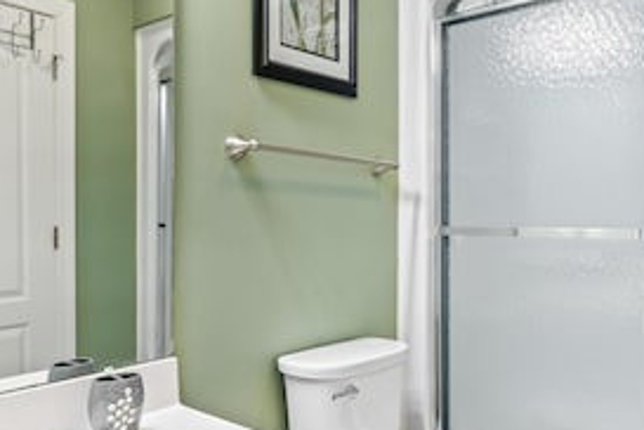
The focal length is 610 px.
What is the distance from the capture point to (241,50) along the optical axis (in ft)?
4.86

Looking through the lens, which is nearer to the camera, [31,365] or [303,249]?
[31,365]

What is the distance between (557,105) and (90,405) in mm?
1626

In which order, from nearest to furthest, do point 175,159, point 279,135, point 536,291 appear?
point 175,159 → point 279,135 → point 536,291

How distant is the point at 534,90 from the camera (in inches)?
79.2

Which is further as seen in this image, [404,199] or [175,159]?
[404,199]

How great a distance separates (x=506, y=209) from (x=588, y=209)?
0.81 ft

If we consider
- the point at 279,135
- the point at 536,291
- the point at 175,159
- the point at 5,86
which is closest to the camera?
the point at 5,86

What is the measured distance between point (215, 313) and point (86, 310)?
0.32 metres

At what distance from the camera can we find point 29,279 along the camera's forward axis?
3.62 feet

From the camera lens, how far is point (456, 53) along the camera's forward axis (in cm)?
207

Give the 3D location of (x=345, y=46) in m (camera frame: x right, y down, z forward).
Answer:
(0.06, -0.49, 1.80)

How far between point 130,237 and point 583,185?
4.55 ft

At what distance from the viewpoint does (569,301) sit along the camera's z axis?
1.95 metres

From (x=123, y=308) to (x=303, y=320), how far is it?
555mm

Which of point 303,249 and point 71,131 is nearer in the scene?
point 71,131

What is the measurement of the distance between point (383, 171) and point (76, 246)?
1058 mm

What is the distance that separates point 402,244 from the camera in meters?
2.05

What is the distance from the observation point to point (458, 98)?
2.08m

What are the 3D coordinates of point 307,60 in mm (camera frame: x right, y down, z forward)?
(-43, -414, 1657)

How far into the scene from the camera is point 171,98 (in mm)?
1312

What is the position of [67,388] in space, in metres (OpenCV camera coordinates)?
(-0.49, 0.33, 1.13)

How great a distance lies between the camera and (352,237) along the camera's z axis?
6.04ft
